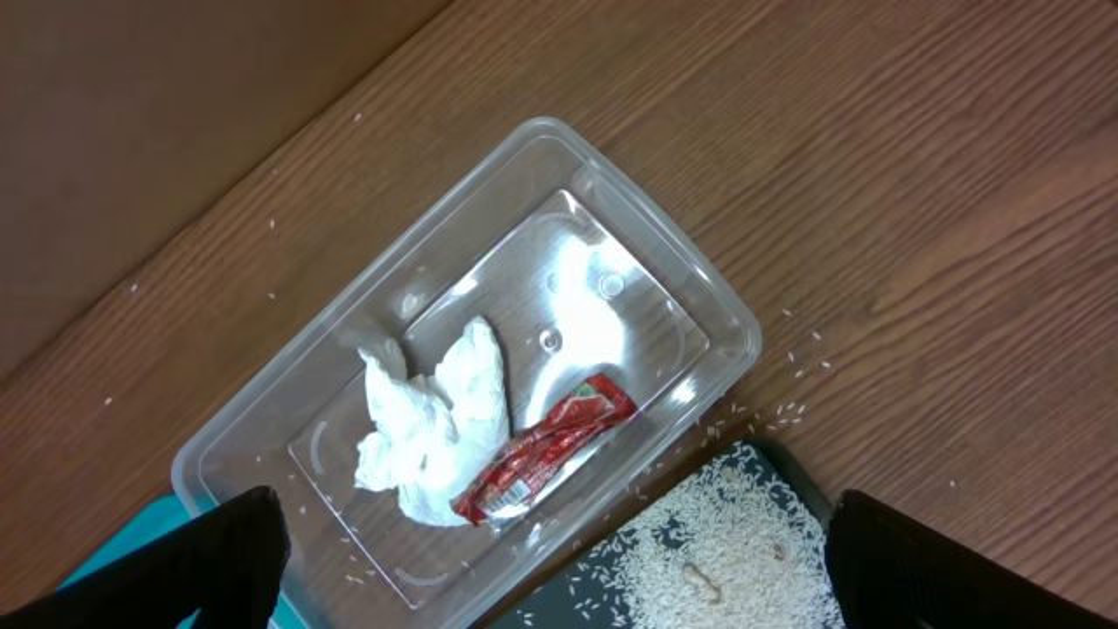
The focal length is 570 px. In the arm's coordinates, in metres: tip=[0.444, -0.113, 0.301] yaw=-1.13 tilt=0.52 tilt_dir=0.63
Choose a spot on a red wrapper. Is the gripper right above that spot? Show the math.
Red wrapper: at (596, 407)
Where the gripper would land: (603, 397)
Gap right in the image: about -0.004 m
Gap up in the image: about -0.007 m
Image right, in the arm's axes = (cos(yaw), sin(yaw)) = (cos(-1.13), sin(-1.13)) = (0.427, -0.904)
Image up, in the arm's axes = (-sin(yaw), cos(yaw)) = (0.904, 0.427)
Move = gap right * image right + gap up * image up = -0.004 * (0.427, -0.904) + (-0.007) * (0.904, 0.427) = (-0.008, 0.001) m
Goal = tip + move = (0.444, -0.113) + (-0.008, 0.001) = (0.436, -0.112) m
Distance to move = sqrt((-0.008)^2 + 0.001^2) = 0.008 m
Lined up (within 0.02 m)? 0.008 < 0.02, so yes
